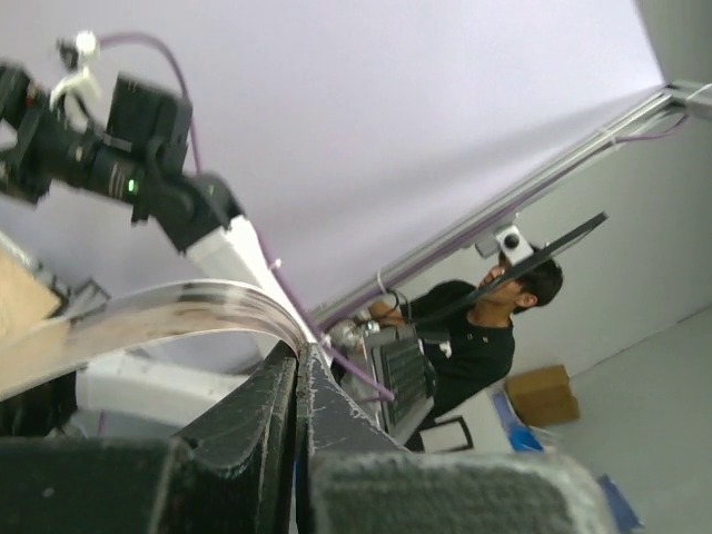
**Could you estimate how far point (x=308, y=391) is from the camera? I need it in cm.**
9.9 cm

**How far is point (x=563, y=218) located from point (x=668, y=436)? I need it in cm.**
113.5 cm

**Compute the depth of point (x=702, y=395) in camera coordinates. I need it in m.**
2.358 m

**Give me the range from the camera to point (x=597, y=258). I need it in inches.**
96.3 in

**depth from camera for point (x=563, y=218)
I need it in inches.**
91.5 in

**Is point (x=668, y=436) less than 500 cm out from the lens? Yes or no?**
Yes

